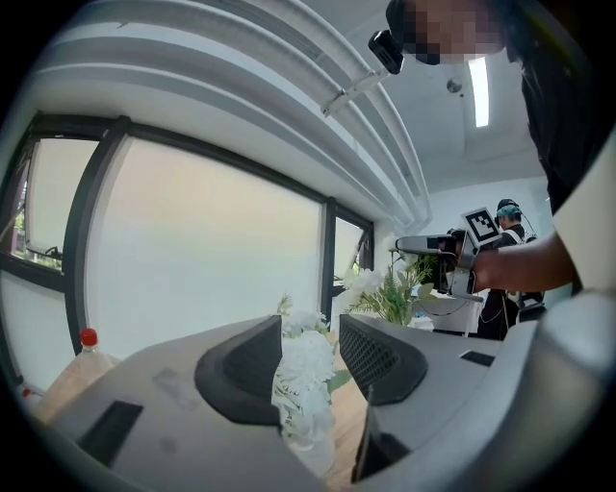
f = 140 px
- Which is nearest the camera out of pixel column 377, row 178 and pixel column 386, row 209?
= pixel column 377, row 178
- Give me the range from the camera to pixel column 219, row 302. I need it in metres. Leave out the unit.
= 0.7
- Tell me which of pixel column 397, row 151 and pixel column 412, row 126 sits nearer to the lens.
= pixel column 412, row 126
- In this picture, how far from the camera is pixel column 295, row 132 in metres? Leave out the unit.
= 0.7
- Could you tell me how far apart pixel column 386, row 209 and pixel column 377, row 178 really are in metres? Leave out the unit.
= 0.5
